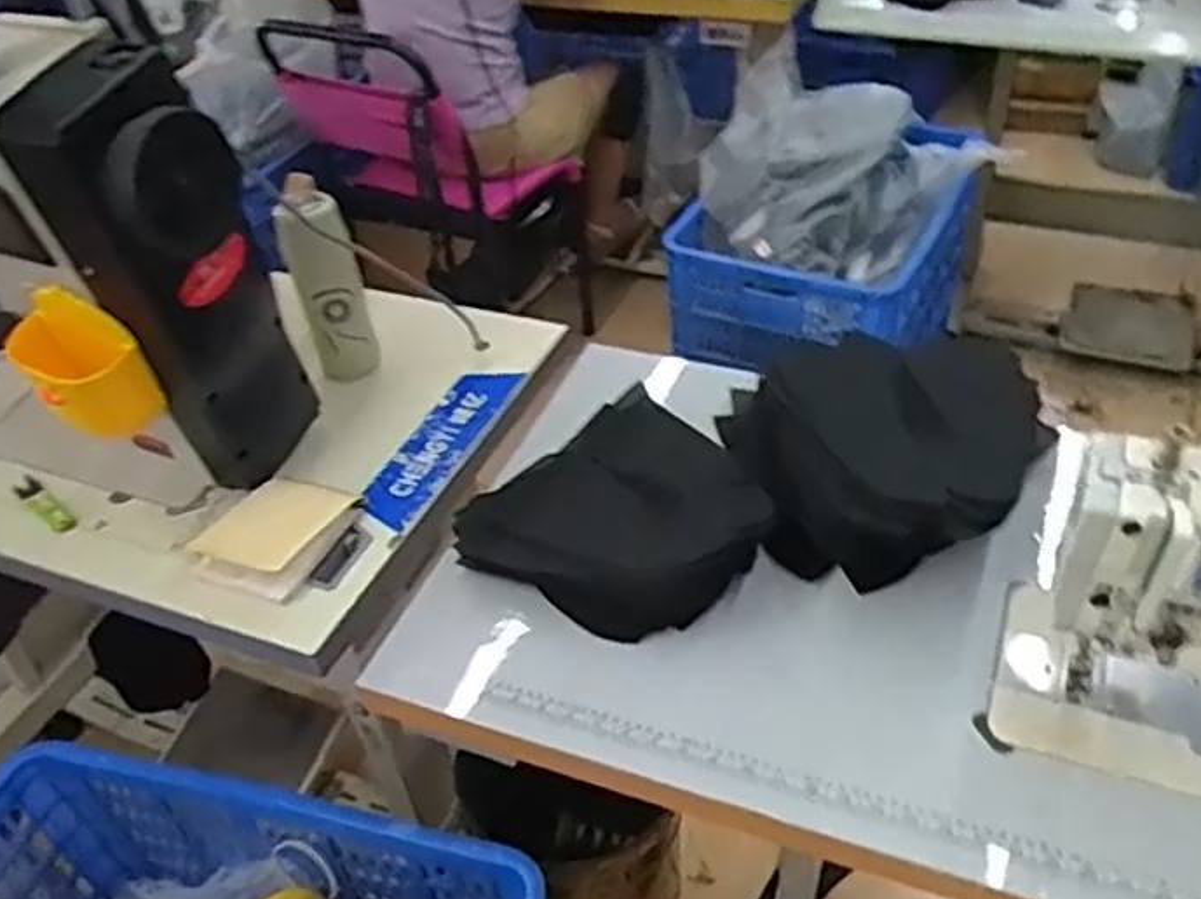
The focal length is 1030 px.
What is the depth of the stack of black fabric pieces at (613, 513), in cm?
97.1
